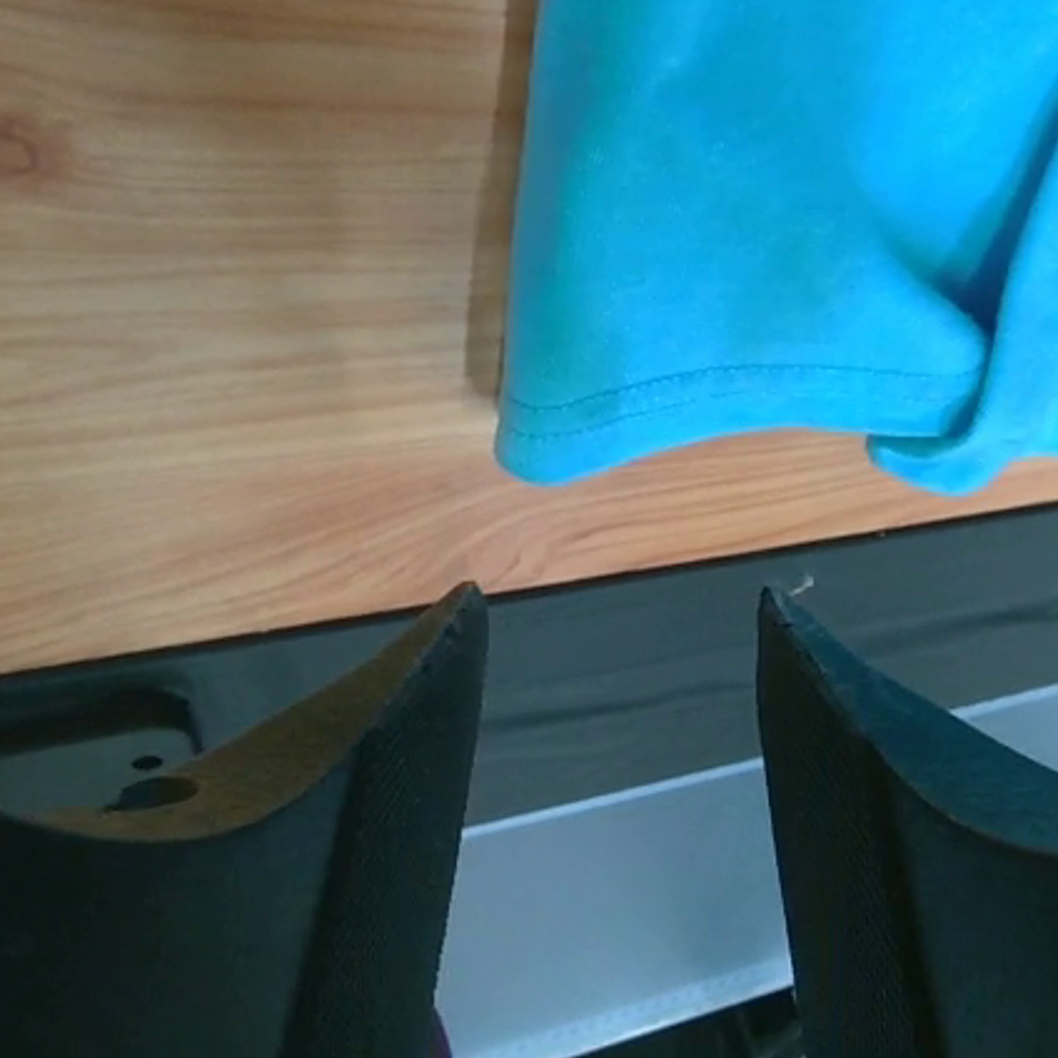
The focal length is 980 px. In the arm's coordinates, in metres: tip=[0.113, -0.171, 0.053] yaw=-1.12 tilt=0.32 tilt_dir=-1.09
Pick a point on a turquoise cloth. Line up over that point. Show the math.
Turquoise cloth: pixel (976, 168)
Spot straight below the gripper: (560, 452)
Gap right in the image ≈ 0.077 m
Gap up in the image ≈ 0.037 m
Image right, in the arm's axes = (cos(yaw), sin(yaw)) = (cos(-1.12), sin(-1.12)) = (0.436, -0.900)
Image up, in the arm's axes = (-sin(yaw), cos(yaw)) = (0.900, 0.436)
Move = gap right × image right + gap up × image up = 0.077 × (0.436, -0.900) + 0.037 × (0.900, 0.436) = (0.067, -0.053) m
Target = tip + move = (0.113, -0.171) + (0.067, -0.053) = (0.180, -0.224) m
Distance to move = √(0.067² + (-0.053)²) = 0.085 m
Lined up before moving (within 0.02 m)? 0.085 ≥ 0.02, so no
